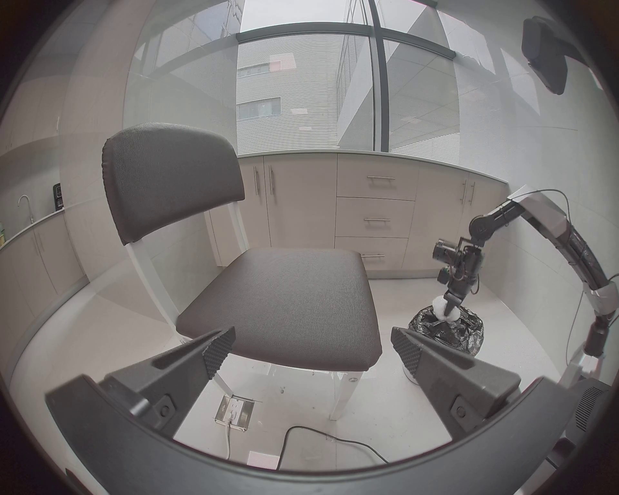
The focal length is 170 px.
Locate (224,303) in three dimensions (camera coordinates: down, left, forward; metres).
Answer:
(0.110, 0.170, 0.302)

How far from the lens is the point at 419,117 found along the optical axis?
96.7cm

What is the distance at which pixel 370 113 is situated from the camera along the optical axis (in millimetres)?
1068

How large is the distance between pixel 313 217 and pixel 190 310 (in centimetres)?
72.8

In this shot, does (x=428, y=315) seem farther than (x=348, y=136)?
No

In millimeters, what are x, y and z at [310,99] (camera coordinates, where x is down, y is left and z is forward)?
(-1156, -1, 1042)

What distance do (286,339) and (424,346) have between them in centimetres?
21.4

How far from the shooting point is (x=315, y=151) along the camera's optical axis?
0.754 m

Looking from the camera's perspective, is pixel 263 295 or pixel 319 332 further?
pixel 263 295

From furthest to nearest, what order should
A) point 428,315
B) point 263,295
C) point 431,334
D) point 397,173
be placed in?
point 397,173
point 428,315
point 431,334
point 263,295

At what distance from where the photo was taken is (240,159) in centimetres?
77.5

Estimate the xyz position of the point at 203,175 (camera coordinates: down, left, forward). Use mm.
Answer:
(-165, 241, 324)

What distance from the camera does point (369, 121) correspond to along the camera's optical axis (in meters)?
1.097

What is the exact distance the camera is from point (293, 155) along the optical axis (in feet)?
2.518

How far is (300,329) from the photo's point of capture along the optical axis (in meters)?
0.252

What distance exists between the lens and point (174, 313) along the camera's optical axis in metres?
0.266

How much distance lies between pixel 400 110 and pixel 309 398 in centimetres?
180.2

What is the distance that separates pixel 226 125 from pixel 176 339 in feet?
4.694

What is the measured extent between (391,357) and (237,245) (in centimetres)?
100.5

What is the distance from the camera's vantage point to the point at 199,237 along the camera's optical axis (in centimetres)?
87.5

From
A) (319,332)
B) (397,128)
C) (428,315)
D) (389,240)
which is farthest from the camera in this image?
(397,128)

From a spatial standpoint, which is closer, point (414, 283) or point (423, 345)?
point (423, 345)

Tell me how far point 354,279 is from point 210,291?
331 mm
